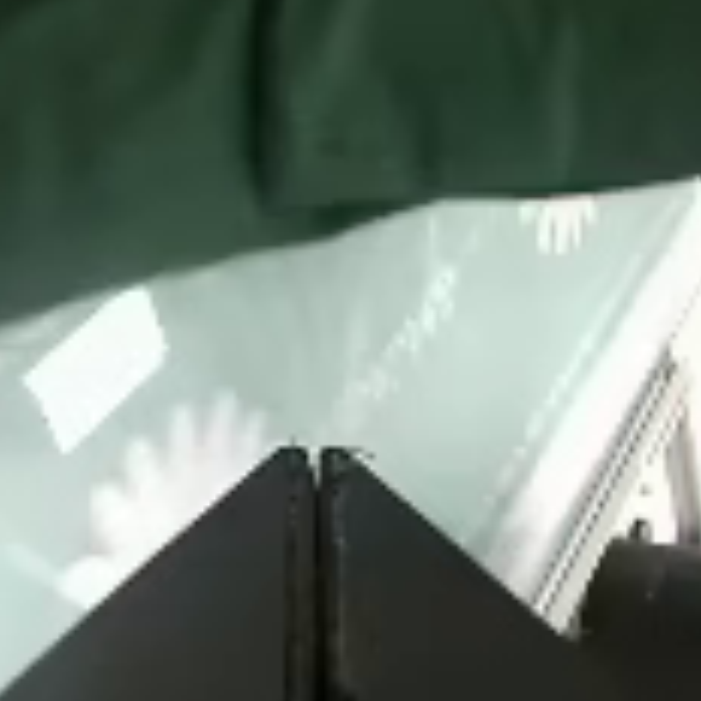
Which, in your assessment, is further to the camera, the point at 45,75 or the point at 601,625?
the point at 601,625

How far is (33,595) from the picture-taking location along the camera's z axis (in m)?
0.38

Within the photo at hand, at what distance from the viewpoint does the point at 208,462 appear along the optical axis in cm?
44.3

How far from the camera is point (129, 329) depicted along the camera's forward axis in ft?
1.34

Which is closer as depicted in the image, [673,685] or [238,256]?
[238,256]

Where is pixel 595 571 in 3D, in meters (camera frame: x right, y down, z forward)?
(0.114, 0.103, 0.686)

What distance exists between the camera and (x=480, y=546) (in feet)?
1.99

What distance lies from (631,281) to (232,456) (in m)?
0.34

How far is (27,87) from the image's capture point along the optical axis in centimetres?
36.0

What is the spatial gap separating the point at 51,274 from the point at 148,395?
5.6 centimetres

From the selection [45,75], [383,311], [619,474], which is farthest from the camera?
[619,474]

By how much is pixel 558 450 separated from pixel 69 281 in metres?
0.34

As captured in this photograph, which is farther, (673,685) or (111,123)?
(673,685)

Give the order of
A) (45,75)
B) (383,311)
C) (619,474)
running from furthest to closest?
(619,474), (383,311), (45,75)

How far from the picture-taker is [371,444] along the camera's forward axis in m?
0.53

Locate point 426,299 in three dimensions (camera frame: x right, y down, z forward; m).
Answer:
(0.029, -0.020, 0.553)

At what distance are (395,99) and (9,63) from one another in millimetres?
115

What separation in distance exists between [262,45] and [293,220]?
6.9cm

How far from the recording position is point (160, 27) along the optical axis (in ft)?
1.29

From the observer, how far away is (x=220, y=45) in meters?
0.41

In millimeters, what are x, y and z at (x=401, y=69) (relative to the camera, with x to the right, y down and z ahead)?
(15, -80, 409)

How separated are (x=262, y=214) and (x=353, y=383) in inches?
3.45

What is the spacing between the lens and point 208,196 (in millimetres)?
422
